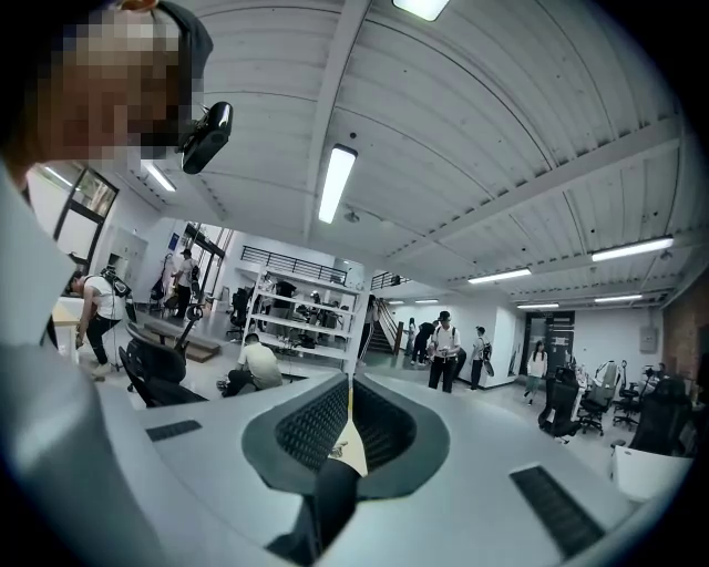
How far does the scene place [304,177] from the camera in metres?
1.917

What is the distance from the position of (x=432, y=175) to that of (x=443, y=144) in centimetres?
39.4

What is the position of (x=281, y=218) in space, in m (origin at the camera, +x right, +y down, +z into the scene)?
(-1.355, -1.454, 3.086)

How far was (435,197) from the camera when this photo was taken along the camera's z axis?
1.794 m

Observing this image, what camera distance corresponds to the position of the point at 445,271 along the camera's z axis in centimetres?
392.9

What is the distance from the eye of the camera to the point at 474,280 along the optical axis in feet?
9.451

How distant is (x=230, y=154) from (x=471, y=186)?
2.931 m

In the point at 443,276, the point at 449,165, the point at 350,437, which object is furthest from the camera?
the point at 443,276

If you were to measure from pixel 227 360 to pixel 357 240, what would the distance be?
359.8 centimetres

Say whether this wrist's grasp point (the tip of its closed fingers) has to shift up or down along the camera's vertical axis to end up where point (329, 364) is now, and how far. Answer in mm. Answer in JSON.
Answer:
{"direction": "down", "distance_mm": 1694}

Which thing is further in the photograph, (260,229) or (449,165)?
(260,229)

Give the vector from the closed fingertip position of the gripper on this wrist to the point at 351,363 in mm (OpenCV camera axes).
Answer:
(55, 1522, 3361)

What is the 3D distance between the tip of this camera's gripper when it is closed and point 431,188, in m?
2.236

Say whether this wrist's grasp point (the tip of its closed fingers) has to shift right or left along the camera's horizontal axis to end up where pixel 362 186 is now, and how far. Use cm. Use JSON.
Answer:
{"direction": "right", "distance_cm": 17.6}

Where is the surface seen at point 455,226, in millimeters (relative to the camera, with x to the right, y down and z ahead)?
(1492, -908, 2043)

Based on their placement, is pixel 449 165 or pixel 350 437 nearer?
pixel 350 437

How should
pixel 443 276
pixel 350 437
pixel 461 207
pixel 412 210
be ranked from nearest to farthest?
pixel 350 437, pixel 461 207, pixel 412 210, pixel 443 276

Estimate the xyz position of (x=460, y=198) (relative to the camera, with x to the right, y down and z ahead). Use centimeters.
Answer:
(134.9, -112.6, 167.8)

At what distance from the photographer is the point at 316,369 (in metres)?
3.310

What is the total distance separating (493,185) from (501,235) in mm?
1065

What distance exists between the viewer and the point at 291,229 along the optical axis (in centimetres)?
352.1

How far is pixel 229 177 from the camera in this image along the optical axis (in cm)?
195.8

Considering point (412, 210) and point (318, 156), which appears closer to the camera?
point (318, 156)

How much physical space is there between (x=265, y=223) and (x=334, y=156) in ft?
9.363

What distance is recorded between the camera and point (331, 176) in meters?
1.393

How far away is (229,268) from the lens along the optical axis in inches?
236.15

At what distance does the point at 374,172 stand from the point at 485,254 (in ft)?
8.351
